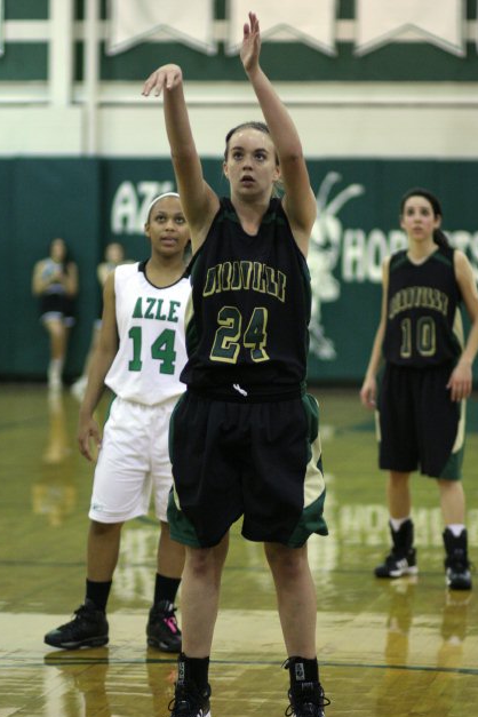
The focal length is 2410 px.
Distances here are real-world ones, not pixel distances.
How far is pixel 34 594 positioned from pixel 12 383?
22748mm

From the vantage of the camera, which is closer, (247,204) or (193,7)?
(247,204)

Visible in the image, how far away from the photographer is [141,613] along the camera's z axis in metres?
10.7

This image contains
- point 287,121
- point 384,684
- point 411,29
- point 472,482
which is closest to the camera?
point 287,121

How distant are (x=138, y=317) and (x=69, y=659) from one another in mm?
1457

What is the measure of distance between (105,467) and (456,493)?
278 centimetres

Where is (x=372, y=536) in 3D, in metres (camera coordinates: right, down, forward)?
(0.78, 1.05, 14.13)

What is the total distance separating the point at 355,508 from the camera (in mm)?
15855

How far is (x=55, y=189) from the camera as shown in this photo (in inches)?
1318

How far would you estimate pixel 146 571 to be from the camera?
1234 cm

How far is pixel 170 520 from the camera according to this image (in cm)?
782

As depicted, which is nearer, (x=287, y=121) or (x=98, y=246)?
(x=287, y=121)

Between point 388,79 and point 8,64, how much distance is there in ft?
17.8

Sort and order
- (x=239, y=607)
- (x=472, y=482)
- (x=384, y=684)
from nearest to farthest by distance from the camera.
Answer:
(x=384, y=684), (x=239, y=607), (x=472, y=482)

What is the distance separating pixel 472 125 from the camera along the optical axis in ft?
106

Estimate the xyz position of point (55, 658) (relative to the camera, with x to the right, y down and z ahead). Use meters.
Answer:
(-0.72, 1.18, 9.46)

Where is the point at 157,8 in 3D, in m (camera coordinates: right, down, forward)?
(-1.12, -4.79, 33.02)

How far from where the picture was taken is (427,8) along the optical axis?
105 feet

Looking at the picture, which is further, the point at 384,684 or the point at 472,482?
the point at 472,482

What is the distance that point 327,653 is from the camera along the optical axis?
9.59 m

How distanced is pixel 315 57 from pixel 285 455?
2560cm

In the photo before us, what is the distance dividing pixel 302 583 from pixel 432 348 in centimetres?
463

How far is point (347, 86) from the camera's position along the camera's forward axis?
107 ft
